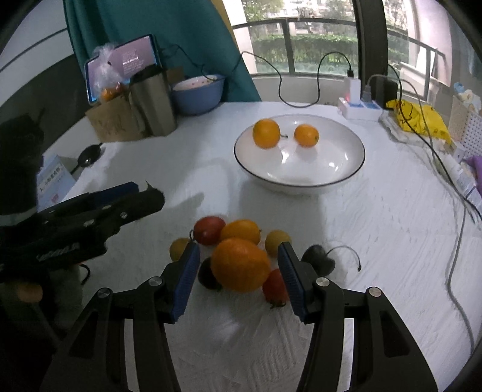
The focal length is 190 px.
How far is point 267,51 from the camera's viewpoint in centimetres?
146.4

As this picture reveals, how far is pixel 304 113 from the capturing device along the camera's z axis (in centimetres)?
35.2

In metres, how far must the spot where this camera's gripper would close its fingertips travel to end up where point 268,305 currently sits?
0.057

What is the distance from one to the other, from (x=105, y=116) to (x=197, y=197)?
41.1 centimetres

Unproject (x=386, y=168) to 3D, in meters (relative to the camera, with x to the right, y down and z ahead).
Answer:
(0.209, -0.040, 0.198)

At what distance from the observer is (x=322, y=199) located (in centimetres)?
19.2

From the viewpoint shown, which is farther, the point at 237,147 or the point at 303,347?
the point at 237,147

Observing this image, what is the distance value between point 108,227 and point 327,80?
1.912m

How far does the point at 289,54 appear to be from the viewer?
136.7 centimetres

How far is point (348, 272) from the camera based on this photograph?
0.432 ft

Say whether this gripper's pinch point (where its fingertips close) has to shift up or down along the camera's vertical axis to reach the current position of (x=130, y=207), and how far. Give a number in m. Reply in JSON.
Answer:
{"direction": "up", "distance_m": 0.029}

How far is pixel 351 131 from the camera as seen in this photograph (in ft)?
0.729

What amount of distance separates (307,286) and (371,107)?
0.391 m

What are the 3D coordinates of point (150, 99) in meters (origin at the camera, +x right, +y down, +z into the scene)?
(-0.184, -0.203, 0.318)

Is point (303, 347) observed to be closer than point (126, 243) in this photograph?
Yes

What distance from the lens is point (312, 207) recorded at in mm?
187

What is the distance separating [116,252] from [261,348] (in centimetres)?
20.2

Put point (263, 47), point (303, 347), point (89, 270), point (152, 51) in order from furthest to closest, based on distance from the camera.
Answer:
point (263, 47), point (152, 51), point (89, 270), point (303, 347)

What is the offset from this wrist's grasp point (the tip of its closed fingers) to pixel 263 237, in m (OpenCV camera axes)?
(0.023, 0.003, 0.049)

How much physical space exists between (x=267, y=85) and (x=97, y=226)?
197.4 cm

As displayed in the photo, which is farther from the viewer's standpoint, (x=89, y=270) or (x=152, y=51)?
(x=152, y=51)

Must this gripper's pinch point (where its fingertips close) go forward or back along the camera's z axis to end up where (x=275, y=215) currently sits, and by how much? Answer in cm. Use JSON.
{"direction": "forward", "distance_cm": 6.3}

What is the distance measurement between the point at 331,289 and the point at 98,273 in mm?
254

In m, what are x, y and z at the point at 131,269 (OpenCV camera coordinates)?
(-0.122, 0.083, 0.176)

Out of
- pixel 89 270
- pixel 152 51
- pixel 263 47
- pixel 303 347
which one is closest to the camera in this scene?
pixel 303 347

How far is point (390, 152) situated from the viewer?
0.710 ft

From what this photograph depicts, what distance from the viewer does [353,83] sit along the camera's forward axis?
0.880 ft
